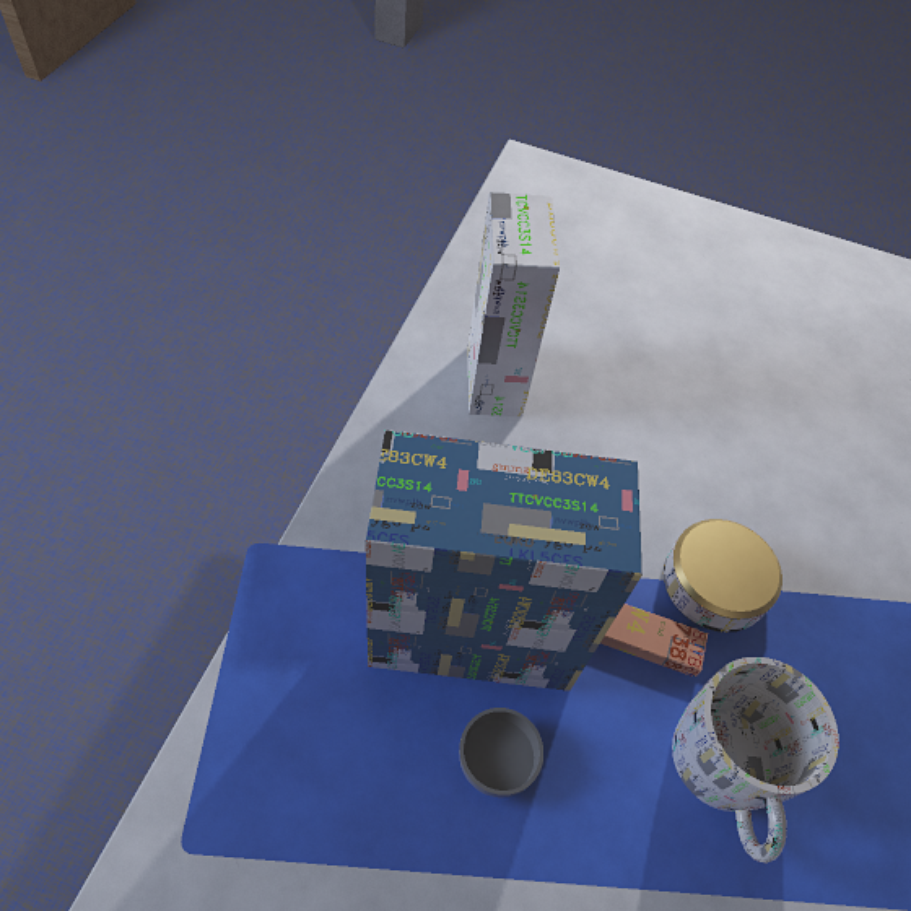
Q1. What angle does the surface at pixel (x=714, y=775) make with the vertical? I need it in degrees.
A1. 1 deg.

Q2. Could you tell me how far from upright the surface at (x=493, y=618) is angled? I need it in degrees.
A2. 0 deg.

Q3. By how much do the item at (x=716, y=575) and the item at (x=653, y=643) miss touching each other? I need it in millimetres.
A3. 9 mm.

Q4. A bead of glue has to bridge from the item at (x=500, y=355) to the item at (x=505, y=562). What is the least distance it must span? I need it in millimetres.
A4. 166 mm.

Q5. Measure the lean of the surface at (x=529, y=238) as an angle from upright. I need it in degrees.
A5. 90 deg.

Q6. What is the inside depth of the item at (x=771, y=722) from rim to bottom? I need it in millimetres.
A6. 82 mm.

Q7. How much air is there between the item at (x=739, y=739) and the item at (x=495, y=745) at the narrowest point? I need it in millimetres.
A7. 93 mm.

